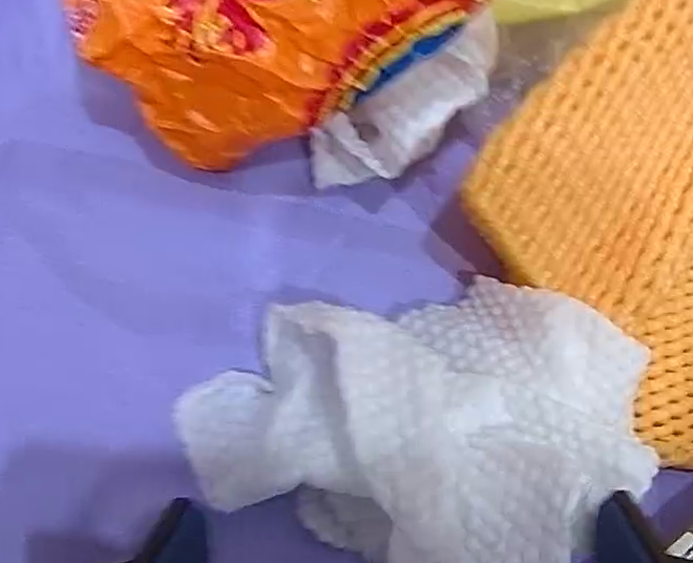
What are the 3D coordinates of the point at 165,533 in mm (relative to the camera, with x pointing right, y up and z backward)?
(-28, -38, -90)

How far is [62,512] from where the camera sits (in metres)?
0.119

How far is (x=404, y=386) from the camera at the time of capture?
0.120 metres

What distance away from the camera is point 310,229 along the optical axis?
0.537 ft

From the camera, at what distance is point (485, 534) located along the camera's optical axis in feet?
0.347

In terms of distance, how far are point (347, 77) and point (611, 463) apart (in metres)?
0.094

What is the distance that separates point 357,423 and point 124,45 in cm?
10.1

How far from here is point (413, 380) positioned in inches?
4.75

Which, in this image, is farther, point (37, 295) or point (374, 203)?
point (374, 203)

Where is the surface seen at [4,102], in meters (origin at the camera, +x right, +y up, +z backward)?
(-0.098, 0.052, -0.161)

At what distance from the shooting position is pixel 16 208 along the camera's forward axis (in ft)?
0.486

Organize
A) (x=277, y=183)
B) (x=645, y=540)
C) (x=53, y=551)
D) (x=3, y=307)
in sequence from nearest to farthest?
(x=645, y=540)
(x=53, y=551)
(x=3, y=307)
(x=277, y=183)

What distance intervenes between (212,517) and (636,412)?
0.104m

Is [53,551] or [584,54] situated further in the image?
[584,54]

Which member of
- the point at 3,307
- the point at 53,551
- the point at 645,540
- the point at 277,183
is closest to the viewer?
the point at 645,540

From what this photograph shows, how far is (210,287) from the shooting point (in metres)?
0.151

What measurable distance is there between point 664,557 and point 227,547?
8.5 cm

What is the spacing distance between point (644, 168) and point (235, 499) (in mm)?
121

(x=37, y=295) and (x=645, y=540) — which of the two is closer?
(x=645, y=540)

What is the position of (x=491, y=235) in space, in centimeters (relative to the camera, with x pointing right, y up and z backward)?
(3.4, 1.1, -14.7)

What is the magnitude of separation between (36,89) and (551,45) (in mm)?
149

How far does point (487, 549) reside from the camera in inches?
4.13

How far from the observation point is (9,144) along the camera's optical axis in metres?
0.156
